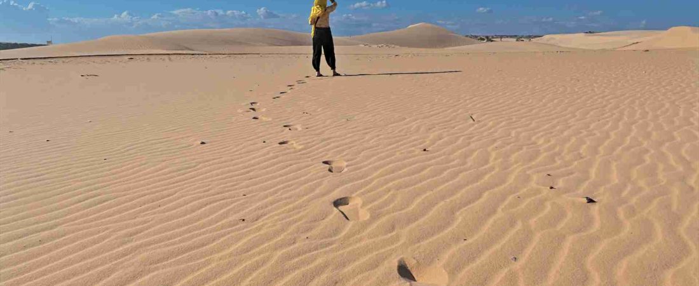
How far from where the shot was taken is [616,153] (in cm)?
440

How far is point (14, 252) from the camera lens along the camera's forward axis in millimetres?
2730

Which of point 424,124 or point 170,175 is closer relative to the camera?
point 170,175

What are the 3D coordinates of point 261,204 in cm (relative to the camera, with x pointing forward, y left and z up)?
(334, 62, -44)

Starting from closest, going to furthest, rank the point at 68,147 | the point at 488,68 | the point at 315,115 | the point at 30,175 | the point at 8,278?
the point at 8,278 < the point at 30,175 < the point at 68,147 < the point at 315,115 < the point at 488,68

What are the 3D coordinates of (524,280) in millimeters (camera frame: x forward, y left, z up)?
(2346, -866, -681)

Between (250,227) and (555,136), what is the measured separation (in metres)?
3.59

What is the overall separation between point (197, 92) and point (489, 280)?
8533 mm

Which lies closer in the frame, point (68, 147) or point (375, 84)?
point (68, 147)

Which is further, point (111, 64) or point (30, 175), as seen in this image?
point (111, 64)

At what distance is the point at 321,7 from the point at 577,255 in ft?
28.3

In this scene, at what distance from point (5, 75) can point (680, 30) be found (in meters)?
48.3

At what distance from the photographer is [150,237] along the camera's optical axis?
2881 millimetres

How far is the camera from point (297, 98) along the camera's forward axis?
8.47m

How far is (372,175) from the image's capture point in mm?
3918

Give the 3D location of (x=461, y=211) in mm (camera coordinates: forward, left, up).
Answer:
(3148, -741, -454)

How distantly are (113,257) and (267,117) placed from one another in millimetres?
4111

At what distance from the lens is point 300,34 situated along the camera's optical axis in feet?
196

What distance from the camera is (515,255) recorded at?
2.56m

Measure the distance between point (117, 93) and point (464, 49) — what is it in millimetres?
28284

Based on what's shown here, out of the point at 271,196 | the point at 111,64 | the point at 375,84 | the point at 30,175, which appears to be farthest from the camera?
the point at 111,64

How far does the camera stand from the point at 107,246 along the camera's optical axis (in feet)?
9.08

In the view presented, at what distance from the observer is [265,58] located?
22734 mm
